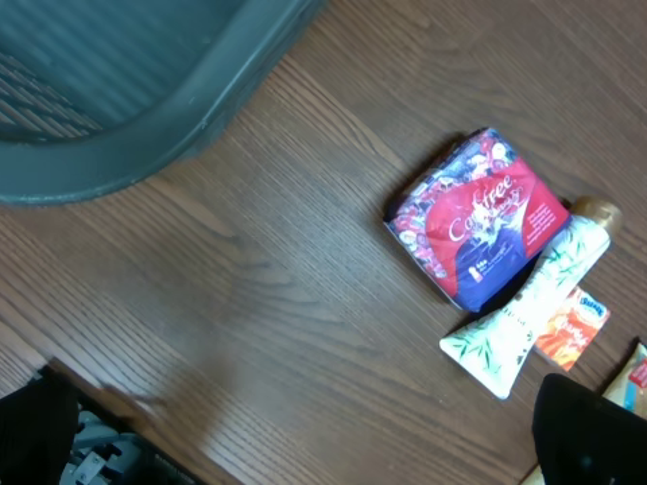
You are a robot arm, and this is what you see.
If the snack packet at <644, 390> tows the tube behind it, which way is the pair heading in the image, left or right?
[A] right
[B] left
[A] right
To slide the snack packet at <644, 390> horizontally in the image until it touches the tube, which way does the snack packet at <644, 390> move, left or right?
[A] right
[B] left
[B] left
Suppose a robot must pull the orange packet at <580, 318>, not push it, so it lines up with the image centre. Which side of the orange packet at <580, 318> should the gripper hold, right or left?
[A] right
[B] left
[B] left
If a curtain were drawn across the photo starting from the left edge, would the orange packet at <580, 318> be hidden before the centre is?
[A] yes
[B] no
[B] no
